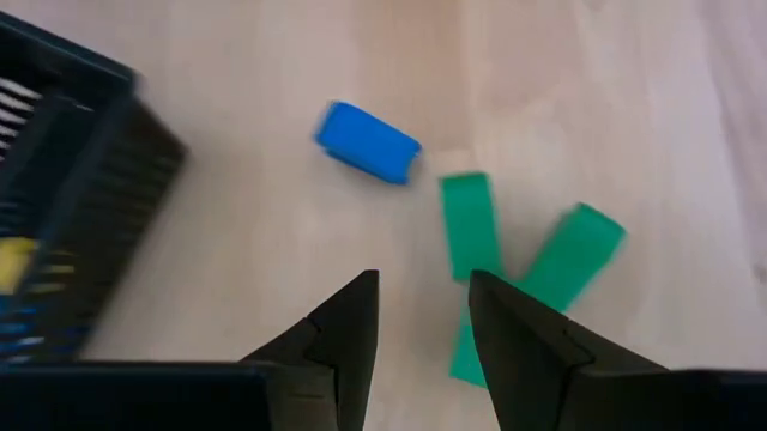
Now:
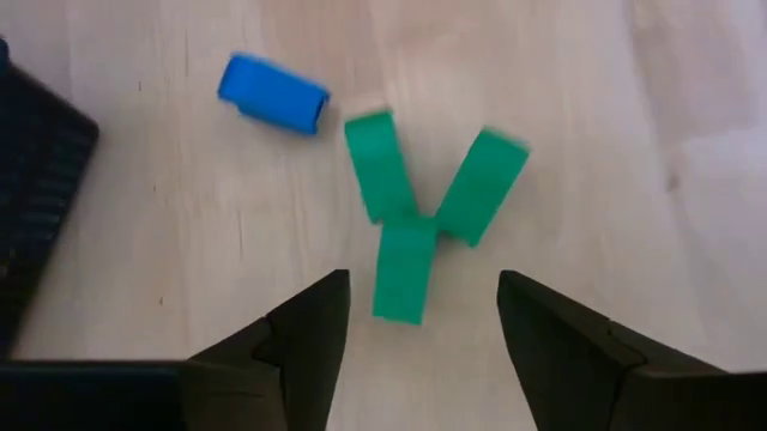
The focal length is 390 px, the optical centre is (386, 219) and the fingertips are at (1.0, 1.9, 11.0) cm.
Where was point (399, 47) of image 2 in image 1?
[491, 110]
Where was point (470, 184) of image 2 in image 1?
[560, 255]
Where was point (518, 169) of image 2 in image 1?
[614, 244]
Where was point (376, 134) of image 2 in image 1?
[472, 194]
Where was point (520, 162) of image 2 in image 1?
[618, 237]
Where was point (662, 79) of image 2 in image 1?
[754, 167]
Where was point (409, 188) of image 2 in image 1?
[497, 252]
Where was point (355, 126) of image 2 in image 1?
[452, 186]
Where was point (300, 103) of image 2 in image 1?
[393, 155]
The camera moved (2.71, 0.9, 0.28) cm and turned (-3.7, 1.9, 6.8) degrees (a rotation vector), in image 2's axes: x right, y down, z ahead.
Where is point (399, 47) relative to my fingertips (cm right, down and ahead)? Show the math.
In image 1: (491, 110)
Lens distortion: small
With the camera's turn undone = (491, 110) rotated by (3.7, -1.9, -6.8) degrees = (464, 72)
Disparity in x = 464 - 399 = 65 px
Pixels from centre = 464 - 386 = 78 px
Depth = (focal length * move right - pixels from centre * move ahead) / disparity = (390 * 2.71 - 78 * 0.28) / 65 = (1056.9 - 21.84) / 65 = 1035.06 / 65 = 15.9 cm
Right of the camera = (x - centre x) * depth / focal length = (399 - 386) * 15.9 / 390 = 0.5 cm
Down from the camera = (y - centre y) * depth / focal length = (47 - 219) * 15.9 / 390 = -7.0 cm
Offset = (right, down, depth) - fingertips = (0.5, -7.0, 15.9) - (1.0, 1.9, 11.0) = (-0.5, -8.9, 4.9) cm
Between the fingers? no
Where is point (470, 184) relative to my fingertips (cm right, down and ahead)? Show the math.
In image 1: (560, 255)
Lens distortion: small
With the camera's turn undone = (560, 255) rotated by (3.7, -1.9, -6.8) degrees = (546, 210)
Disparity in x = 546 - 470 = 76 px
Pixels from centre = 546 - 386 = 160 px
Depth = (focal length * move right - pixels from centre * move ahead) / disparity = (390 * 2.71 - 160 * 0.28) / 76 = (1056.9 - 44.8) / 76 = 1012.1 / 76 = 13.3 cm
Right of the camera = (x - centre x) * depth / focal length = (470 - 386) * 13.3 / 390 = 2.9 cm
Down from the camera = (y - centre y) * depth / focal length = (184 - 219) * 13.3 / 390 = -1.2 cm
Offset = (right, down, depth) - fingertips = (2.9, -1.2, 13.3) - (1.0, 1.9, 11.0) = (1.9, -3.1, 2.3) cm
Between the fingers? no
